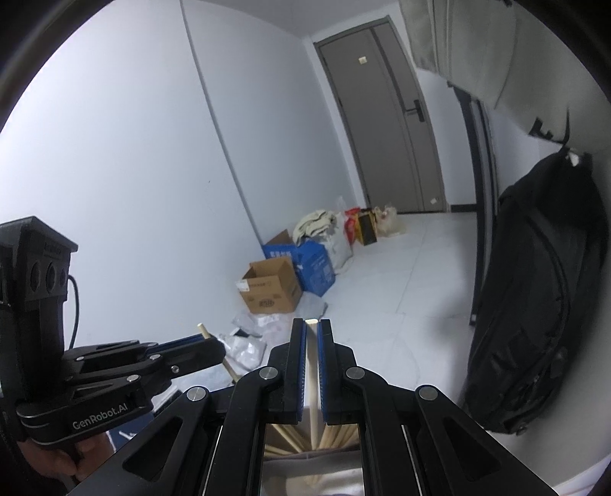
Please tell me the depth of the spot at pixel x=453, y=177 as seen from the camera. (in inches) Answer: approximately 70.7 in
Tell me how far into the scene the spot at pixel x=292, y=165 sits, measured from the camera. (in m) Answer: approximately 1.604 m
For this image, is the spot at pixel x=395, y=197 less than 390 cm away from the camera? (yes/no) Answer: yes
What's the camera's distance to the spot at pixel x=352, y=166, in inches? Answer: approximately 89.5 in
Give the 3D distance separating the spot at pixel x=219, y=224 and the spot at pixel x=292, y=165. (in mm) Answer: approximately 773 mm
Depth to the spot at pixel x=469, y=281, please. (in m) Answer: approximately 1.087 m
